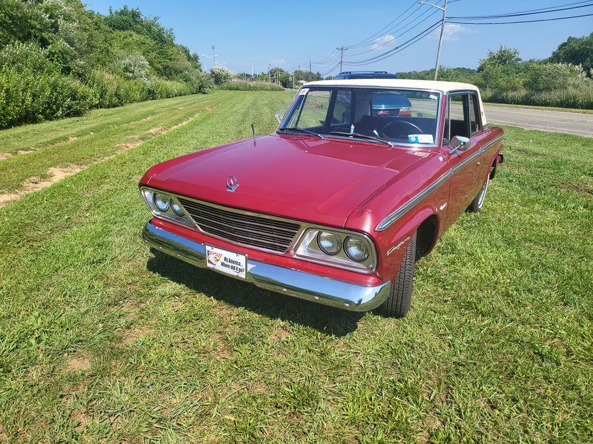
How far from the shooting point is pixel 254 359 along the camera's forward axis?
2.17 metres

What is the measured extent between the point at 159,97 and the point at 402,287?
33028 millimetres

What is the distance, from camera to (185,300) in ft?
8.95

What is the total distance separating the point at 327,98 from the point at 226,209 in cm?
198

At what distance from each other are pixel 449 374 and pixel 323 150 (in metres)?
1.80

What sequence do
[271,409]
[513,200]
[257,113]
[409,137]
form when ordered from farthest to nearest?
[257,113]
[513,200]
[409,137]
[271,409]

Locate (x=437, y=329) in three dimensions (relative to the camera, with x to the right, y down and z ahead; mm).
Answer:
(989, 759, 2465)

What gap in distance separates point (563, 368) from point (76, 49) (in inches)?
938

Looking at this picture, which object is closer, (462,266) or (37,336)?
(37,336)

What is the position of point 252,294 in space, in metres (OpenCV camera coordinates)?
(-0.35, 0.58, 2.81)

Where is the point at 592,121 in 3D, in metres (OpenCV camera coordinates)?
(13.67, -4.66, 16.22)

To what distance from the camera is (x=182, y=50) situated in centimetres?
7281

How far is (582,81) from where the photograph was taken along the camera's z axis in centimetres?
2627

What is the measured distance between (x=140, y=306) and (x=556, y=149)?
406 inches

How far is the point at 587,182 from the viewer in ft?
19.7

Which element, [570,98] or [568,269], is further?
[570,98]

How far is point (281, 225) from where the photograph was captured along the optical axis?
2.10 m

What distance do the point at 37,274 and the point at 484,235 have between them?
14.6 ft

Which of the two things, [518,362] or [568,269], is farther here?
[568,269]

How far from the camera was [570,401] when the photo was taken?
6.31 feet

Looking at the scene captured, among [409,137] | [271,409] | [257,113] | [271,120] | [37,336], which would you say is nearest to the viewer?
[271,409]

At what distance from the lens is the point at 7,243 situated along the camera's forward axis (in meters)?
3.55

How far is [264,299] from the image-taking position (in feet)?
9.04
